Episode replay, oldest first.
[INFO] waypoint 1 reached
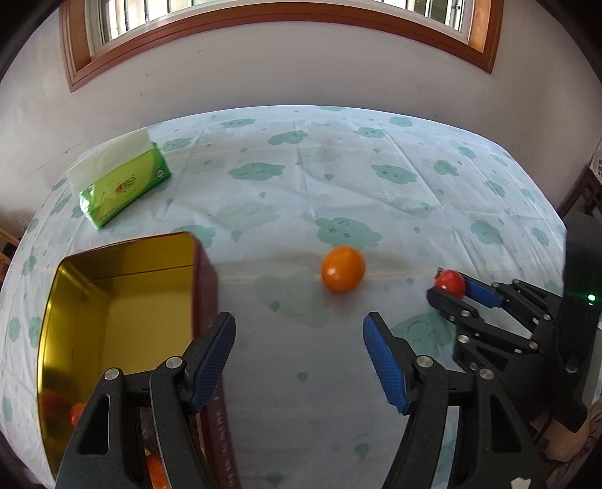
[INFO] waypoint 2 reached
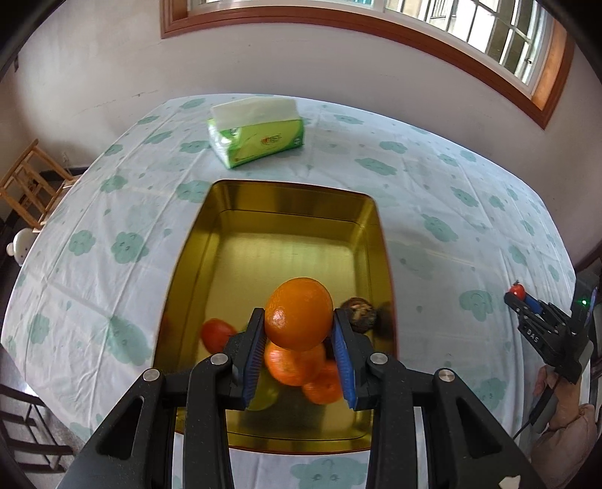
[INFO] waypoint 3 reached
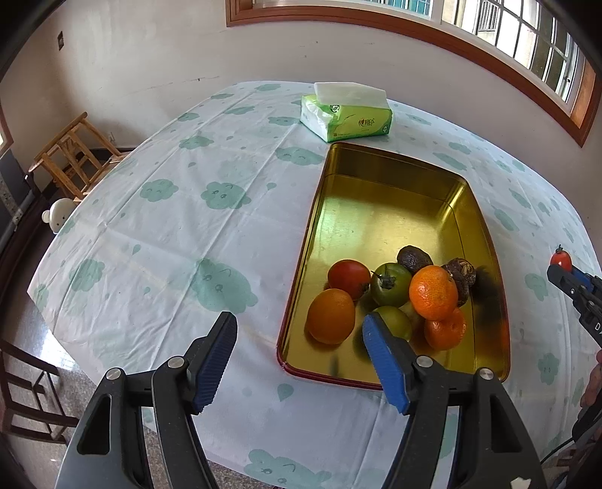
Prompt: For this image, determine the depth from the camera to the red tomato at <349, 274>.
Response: 172 mm

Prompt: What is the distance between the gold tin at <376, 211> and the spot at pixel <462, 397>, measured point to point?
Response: 216 mm

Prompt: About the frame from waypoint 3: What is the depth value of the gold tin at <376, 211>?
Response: 246 mm

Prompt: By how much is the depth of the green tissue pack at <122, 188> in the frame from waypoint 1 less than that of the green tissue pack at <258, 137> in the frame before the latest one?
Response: 71 mm

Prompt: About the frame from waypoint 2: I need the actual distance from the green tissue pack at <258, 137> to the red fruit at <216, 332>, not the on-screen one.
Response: 263 mm

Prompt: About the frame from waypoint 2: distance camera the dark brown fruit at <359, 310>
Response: 193 mm

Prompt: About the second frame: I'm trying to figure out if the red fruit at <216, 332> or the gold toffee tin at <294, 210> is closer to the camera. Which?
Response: the red fruit

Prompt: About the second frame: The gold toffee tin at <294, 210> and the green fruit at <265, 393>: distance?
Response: 194 mm

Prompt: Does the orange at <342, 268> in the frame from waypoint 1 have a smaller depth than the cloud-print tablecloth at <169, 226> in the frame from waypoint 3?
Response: yes

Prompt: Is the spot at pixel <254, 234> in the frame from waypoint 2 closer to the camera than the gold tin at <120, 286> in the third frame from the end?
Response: no

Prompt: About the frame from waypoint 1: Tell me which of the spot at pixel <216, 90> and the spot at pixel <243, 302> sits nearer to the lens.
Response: the spot at pixel <243, 302>

